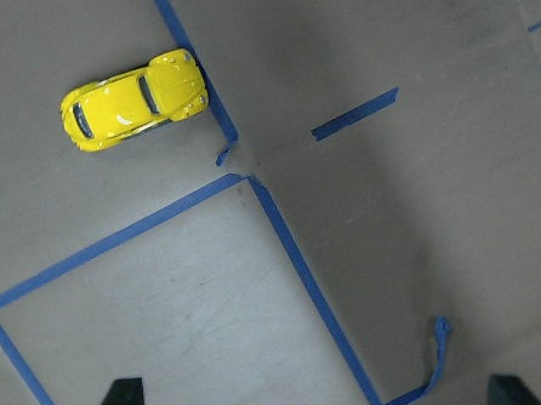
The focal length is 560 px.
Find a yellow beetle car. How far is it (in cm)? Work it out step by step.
Pixel: (114, 109)
Endpoints: (65, 129), (201, 75)
Size in the image = sqrt((201 - 65)**2 + (129 - 75)**2) = 146 px
True size ~ 10.6 cm
Distance = focal length * true size / size in the image = 560 * 10.6 / 146 = 40.7 cm
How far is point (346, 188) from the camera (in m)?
0.450
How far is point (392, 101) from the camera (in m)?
0.439
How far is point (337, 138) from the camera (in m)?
0.442
